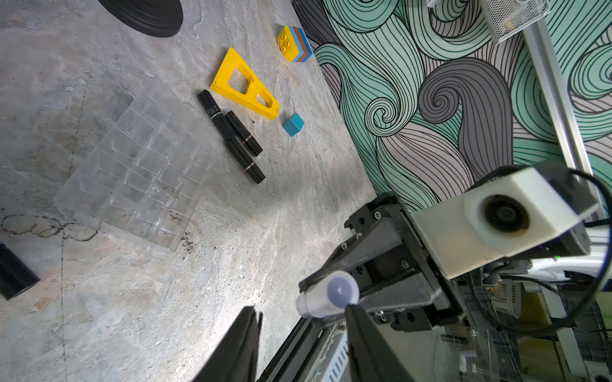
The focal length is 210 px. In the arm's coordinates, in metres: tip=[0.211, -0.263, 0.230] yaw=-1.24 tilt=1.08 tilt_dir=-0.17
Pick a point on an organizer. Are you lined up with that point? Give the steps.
Organizer: at (132, 165)
Spot straight below the gripper: (172, 303)
Error right in the picture ≈ -0.075 m
Error up in the picture ≈ 0.140 m
Picture right, in the arm's axes = (cos(yaw), sin(yaw)) = (cos(-1.24), sin(-1.24)) = (0.325, -0.946)
Picture up, in the arm's axes = (-sin(yaw), cos(yaw)) = (0.946, 0.325)
Move = error right * picture right + error up * picture up = -0.075 * (0.325, -0.946) + 0.140 * (0.946, 0.325) = (0.108, 0.116) m
New position = tip + move = (0.211, -0.263) + (0.108, 0.116) = (0.319, -0.147) m
Distance to move = sqrt(0.108^2 + 0.116^2) = 0.158 m
Lined up (within 0.02 m)? 0.158 >= 0.02, so no
